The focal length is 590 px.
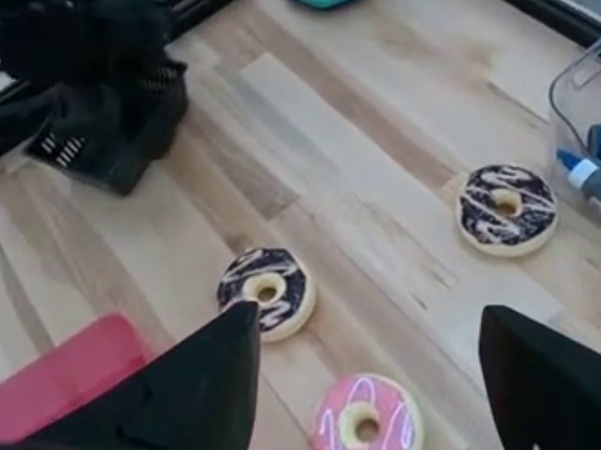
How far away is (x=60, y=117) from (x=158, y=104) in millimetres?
133

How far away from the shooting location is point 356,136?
0.592 m

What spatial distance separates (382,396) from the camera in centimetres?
43.0

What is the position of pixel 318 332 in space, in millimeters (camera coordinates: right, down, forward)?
(16, 91, 496)

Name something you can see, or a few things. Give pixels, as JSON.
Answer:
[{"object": "black basket", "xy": [117, 144]}]

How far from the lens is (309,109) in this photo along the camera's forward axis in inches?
24.50

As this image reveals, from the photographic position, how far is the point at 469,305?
480mm

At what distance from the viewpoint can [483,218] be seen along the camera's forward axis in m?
0.485

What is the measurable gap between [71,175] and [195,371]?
0.581 metres

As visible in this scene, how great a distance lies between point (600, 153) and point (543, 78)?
11.9 centimetres

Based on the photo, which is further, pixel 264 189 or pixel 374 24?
pixel 374 24

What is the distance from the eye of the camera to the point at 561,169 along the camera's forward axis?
1.720ft

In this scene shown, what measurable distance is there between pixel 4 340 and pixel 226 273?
0.227 metres

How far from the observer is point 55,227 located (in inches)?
24.12

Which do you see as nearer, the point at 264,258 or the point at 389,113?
the point at 264,258

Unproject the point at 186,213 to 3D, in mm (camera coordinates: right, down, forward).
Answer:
(-113, -12, 588)

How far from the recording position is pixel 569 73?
22.65 inches

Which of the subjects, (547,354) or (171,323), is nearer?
(547,354)
